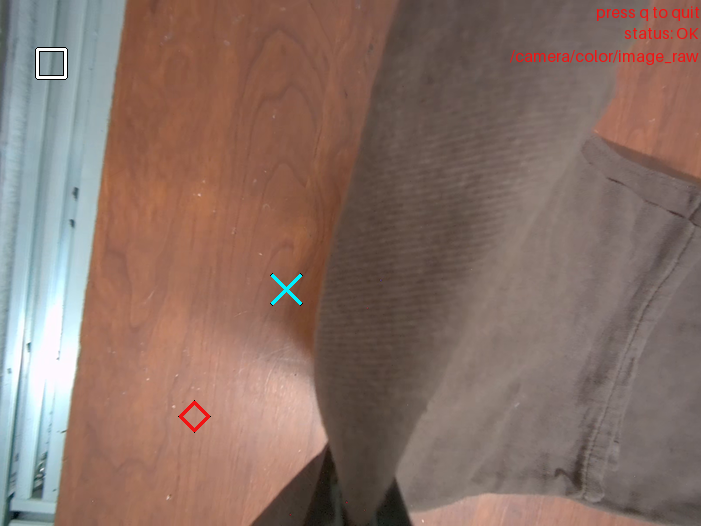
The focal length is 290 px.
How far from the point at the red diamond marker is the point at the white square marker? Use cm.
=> Around 25.4 centimeters.
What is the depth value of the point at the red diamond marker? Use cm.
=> Around 21.3 centimeters.
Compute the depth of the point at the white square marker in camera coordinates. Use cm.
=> Around 21.4 centimeters.
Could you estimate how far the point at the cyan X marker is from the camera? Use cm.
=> Around 21.0 centimeters.
